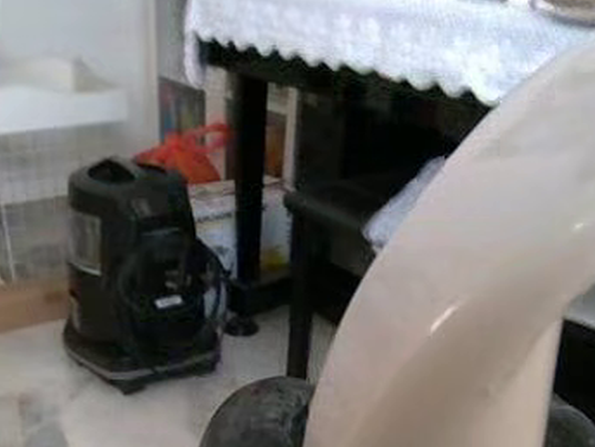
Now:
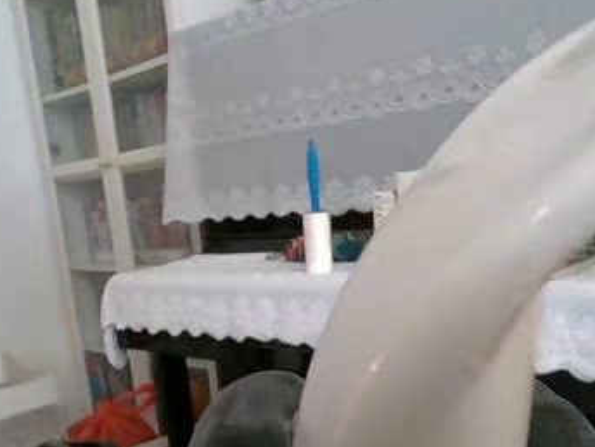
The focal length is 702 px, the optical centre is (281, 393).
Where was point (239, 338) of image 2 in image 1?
[333, 66]
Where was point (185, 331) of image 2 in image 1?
[276, 51]
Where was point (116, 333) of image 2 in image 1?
[199, 44]
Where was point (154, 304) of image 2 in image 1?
[246, 12]
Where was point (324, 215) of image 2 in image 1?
out of view
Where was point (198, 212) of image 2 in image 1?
out of view
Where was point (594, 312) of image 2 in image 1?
out of view
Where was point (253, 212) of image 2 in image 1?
out of view
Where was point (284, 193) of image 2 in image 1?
out of view
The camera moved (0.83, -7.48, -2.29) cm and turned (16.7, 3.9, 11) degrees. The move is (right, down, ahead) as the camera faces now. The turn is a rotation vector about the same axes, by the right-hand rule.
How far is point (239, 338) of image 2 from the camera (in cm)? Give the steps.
Match in image 1: (333, 66)
Lens distortion: small
With the camera's turn undone = (333, 66) rotated by (-16.7, -3.9, -11) degrees = (243, 291)
Parallax in y = 291 - 338 = -47 px
Pixels from centre = 291 - 393 = -102 px
Depth = (focal length * move down - pixels from centre * move ahead) / parallax = (702 * (-7.48) - (-102) * (-2.29)) / (-47) = (-5250.96 - 233.58) / (-47) = -5484.54 / (-47) = 116.7 cm
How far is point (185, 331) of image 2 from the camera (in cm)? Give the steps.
Match in image 1: (276, 51)
Lens distortion: small
With the camera's turn undone = (276, 51) rotated by (-16.7, -3.9, -11) degrees = (189, 287)
Parallax in y = 287 - 331 = -44 px
Pixels from centre = 287 - 393 = -106 px
Depth = (focal length * move down - pixels from centre * move ahead) / parallax = (702 * (-7.48) - (-106) * (-2.29)) / (-44) = (-5250.96 - 242.74) / (-44) = -5493.7 / (-44) = 124.9 cm
